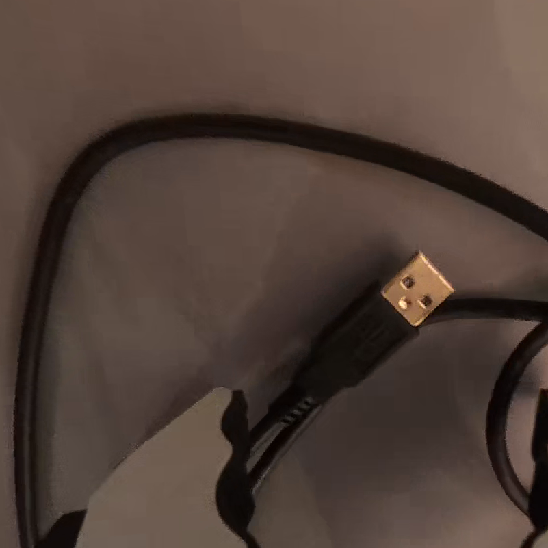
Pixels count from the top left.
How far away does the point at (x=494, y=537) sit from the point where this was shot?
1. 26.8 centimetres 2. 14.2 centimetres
2
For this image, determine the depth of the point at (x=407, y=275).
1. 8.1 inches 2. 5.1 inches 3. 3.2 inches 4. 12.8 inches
2
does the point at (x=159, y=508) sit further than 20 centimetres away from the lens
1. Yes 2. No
2
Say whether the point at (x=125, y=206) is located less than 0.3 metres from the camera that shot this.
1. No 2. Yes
2
